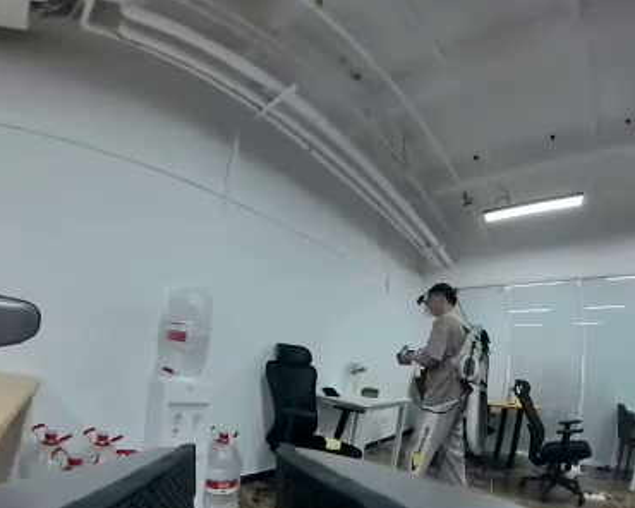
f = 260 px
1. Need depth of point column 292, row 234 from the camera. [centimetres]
231.2 centimetres.
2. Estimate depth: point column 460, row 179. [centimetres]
369.3 centimetres.
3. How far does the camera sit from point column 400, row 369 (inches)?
140.0 inches.
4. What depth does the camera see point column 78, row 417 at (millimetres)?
748 millimetres.
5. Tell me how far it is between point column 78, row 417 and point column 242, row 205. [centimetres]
178.3 centimetres.
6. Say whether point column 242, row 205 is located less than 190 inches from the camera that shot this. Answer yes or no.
Yes.
